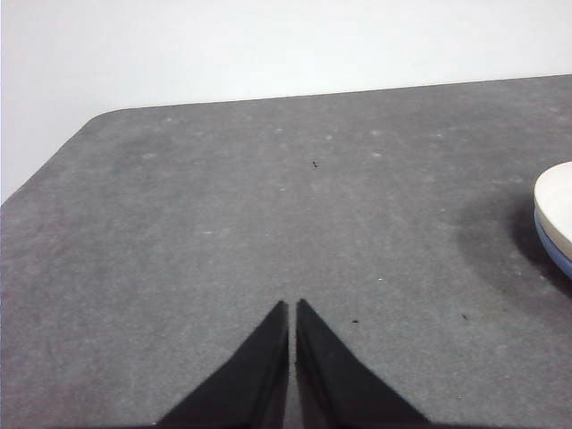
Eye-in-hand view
which of point (386, 198) and the white plate at (556, 206) does the camera see from farther away Point (386, 198).
In this picture, how far from the camera is point (545, 349)? 24.7 centimeters.
Say whether the blue plate at (553, 251) is located less than 55 centimeters from the camera that shot this. (Y/N) Y.
Measure how far point (145, 68) and the blue plate at (553, 251) are from each other. 63.0 centimeters.
Okay, point (433, 221) versus point (424, 409): which one's closer to the camera? Point (424, 409).
